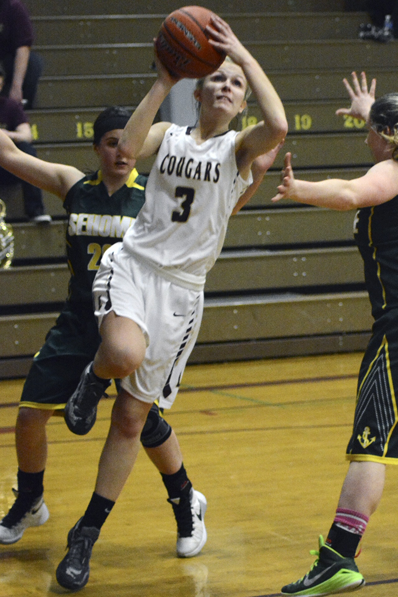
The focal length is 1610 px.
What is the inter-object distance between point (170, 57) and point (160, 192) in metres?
0.46

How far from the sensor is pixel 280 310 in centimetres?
1283

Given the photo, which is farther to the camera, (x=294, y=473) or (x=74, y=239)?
(x=294, y=473)

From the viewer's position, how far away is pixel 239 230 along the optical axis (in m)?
13.5

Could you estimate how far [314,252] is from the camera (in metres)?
13.5

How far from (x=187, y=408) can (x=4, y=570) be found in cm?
460

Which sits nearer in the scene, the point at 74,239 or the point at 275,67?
the point at 74,239

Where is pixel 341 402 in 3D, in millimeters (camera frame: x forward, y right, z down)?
(10023, 888, 645)

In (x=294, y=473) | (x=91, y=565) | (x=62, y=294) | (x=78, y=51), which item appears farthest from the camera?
(x=78, y=51)

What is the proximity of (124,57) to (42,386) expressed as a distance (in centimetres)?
988

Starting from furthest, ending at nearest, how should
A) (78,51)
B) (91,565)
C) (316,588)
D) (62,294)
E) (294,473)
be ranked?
(78,51) → (62,294) → (294,473) → (91,565) → (316,588)

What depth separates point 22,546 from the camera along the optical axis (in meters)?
5.86

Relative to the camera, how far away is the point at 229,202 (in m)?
5.20

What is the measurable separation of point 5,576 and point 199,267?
1.19 m

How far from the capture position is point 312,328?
13039 millimetres

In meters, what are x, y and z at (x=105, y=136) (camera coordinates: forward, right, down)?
(6.01, -0.35, -0.60)

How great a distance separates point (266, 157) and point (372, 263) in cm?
54

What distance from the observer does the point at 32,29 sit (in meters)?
13.0

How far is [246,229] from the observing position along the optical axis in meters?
13.6

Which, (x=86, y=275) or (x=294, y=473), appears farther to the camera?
(x=294, y=473)

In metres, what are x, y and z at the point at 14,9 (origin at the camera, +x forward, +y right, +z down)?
(12.90, -1.48, -2.31)

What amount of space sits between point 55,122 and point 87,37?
2.16 meters

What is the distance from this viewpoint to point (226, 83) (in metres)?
5.26
